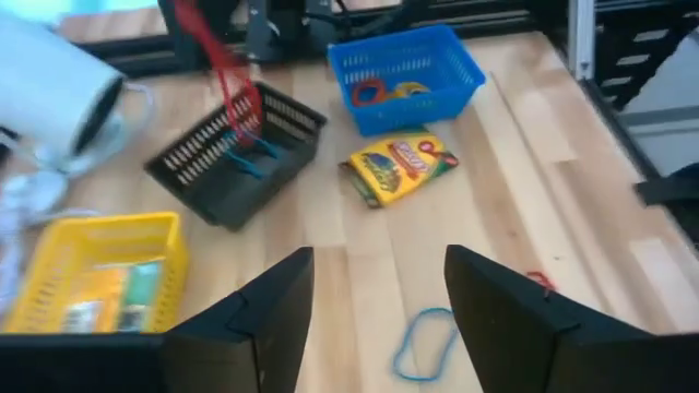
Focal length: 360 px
camera to the yellow crayon box @ (x=399, y=163) distance pls
Measure in centimetres.
38.1 centimetres

distance left right from fingers to the yellow crayon box @ (x=399, y=163) (centimetres)?
right 4.0 centimetres

